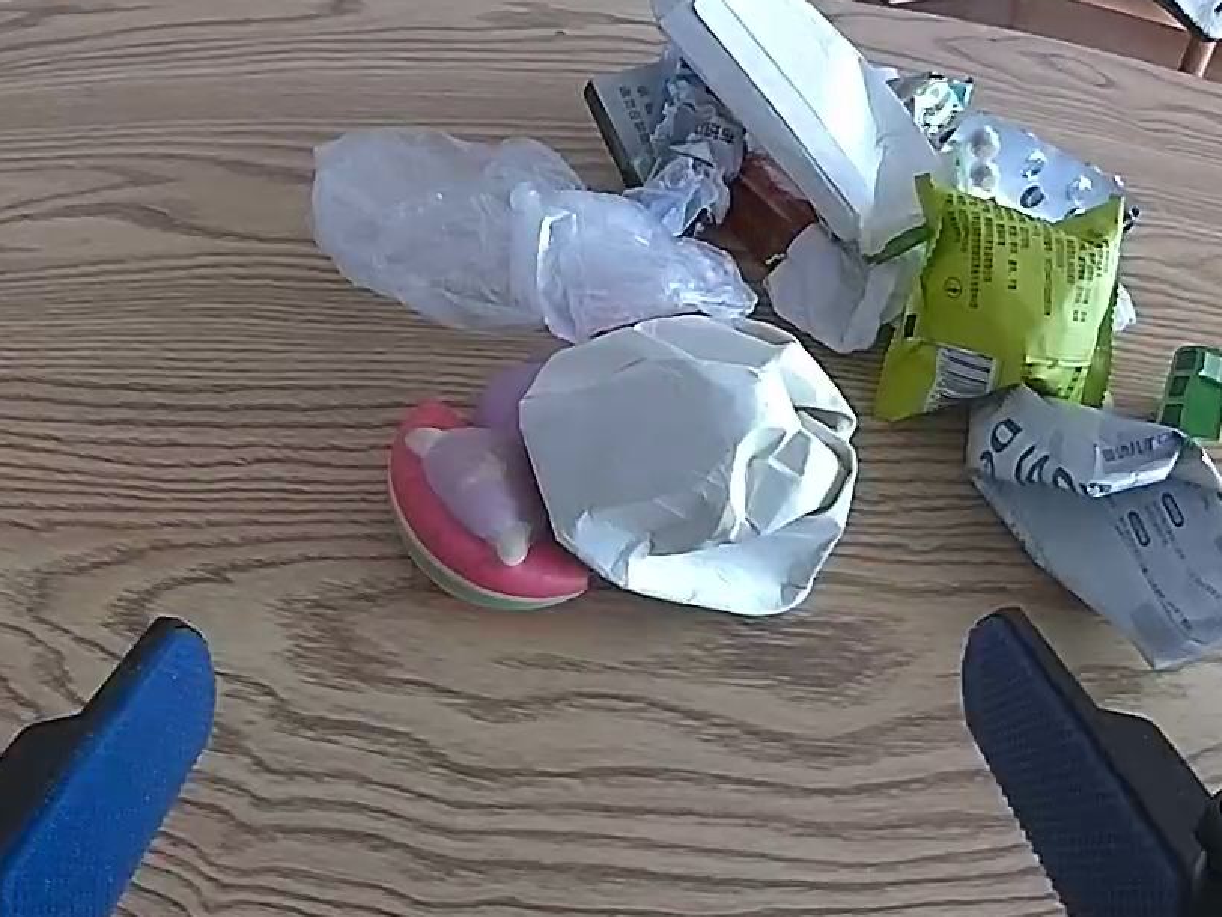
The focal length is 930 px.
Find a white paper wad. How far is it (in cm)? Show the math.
Pixel: (696, 463)
Opposite edges: (521, 426), (854, 487)
Apparent size = √((854 − 521)² + (487 − 426)²) = 339 px
Real size ≈ 7.7 cm
Depth = focal length × real size / apparent size = 930 × 7.7 / 339 = 21.1 cm
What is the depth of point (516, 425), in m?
0.217
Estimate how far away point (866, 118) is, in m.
0.281
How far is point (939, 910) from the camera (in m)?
0.183
